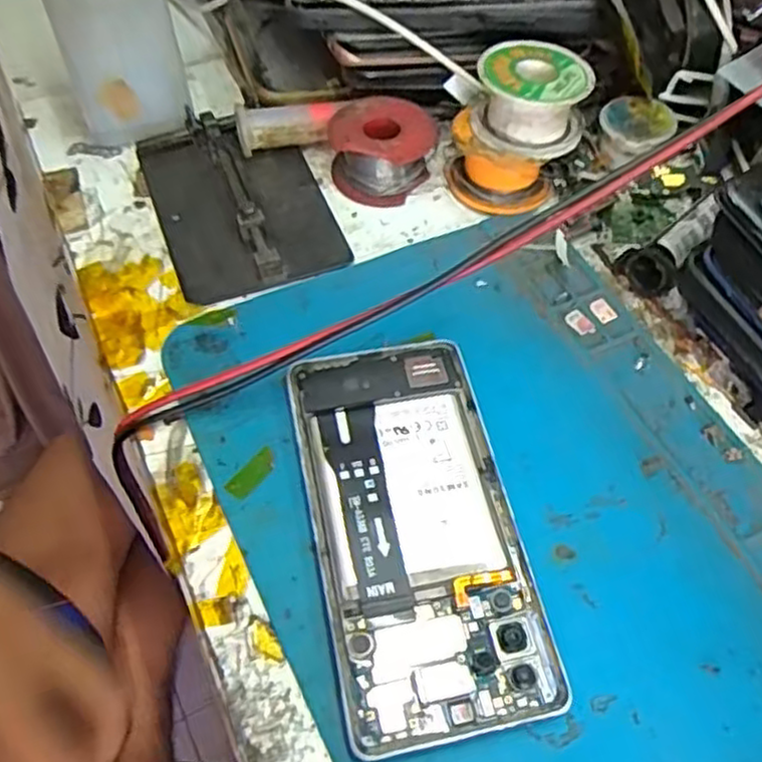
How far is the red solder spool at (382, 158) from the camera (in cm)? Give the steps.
Edge pixels: (327, 142), (438, 142)
True span ≈ 5.7 cm
Span in the image = 438 − 327 = 111 px
Focal length ≈ 720 px
Depth = focal length × true span / span in the image = 720 × 5.7 / 111 = 37.0 cm
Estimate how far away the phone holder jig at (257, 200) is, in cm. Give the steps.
Edge pixels: (201, 116), (260, 293)
True span ≈ 9.2 cm
Span in the image = √((260 − 201)² + (293 − 116)²) = 187 px
Depth = focal length × true span / span in the image = 720 × 9.2 / 187 = 35.4 cm
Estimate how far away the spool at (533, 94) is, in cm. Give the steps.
Edge pixels: (478, 79), (595, 79)
True span ≈ 5.7 cm
Span in the image = 595 − 478 = 117 px
Depth = focal length × true span / span in the image = 720 × 5.7 / 117 = 35.1 cm
